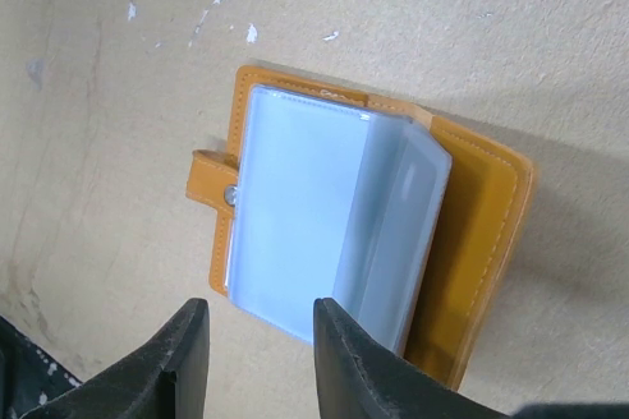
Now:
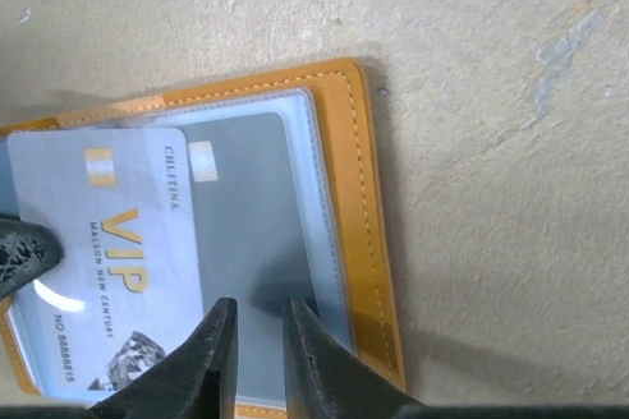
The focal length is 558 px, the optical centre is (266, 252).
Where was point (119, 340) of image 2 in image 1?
hidden
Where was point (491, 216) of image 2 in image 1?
out of view
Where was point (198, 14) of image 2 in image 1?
[507, 77]
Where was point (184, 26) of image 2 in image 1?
[489, 82]
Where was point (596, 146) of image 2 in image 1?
out of view
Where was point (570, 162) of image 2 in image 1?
out of view
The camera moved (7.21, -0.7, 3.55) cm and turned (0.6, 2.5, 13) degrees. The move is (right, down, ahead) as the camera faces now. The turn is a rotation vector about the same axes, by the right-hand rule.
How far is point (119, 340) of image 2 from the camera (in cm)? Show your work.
Match in image 1: hidden, so can't triangulate
Depth by eye ≈ 17.7 cm
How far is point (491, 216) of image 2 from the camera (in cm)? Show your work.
Match in image 1: out of view, so can't triangulate
Depth by eye ≈ 12.6 cm
